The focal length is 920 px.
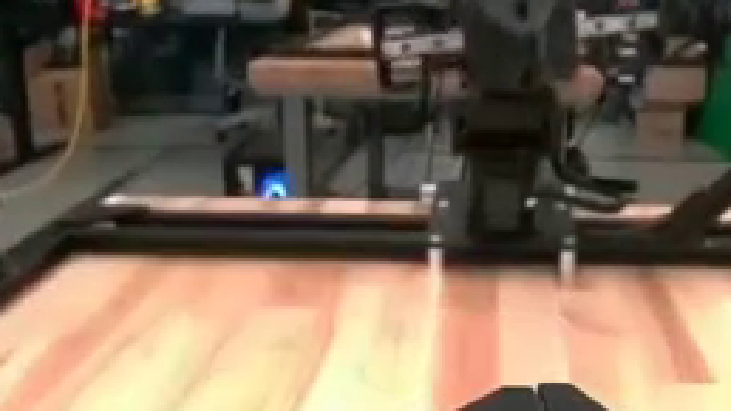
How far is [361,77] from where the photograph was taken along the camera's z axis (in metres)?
1.925

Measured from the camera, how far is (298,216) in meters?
0.842

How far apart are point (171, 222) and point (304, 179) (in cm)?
127.7

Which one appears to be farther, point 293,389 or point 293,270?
point 293,270

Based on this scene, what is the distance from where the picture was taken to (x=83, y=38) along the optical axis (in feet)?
12.324

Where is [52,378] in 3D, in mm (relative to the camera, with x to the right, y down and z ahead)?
(-189, 106, 570)

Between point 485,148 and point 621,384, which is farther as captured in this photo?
point 485,148

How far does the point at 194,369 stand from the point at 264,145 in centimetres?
222.0

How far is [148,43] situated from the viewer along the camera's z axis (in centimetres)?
422.8

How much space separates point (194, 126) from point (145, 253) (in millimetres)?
3685

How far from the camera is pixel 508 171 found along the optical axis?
742 mm

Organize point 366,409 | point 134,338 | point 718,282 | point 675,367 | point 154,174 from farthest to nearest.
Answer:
point 154,174 → point 718,282 → point 134,338 → point 675,367 → point 366,409

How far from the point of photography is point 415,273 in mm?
742

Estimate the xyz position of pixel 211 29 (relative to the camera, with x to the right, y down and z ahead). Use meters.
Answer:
(-0.624, -0.714, 3.891)

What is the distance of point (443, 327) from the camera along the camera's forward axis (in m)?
0.631

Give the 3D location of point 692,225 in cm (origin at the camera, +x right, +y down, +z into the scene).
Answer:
(27.8, 1.7, 75.8)

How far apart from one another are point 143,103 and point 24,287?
3771mm

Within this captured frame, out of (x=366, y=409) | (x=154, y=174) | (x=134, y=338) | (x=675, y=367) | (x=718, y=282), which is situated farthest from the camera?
(x=154, y=174)

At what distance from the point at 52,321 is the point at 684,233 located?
0.501m

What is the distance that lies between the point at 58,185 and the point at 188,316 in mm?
3292

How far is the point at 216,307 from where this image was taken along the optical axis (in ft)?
2.212

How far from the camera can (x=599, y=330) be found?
62.0cm
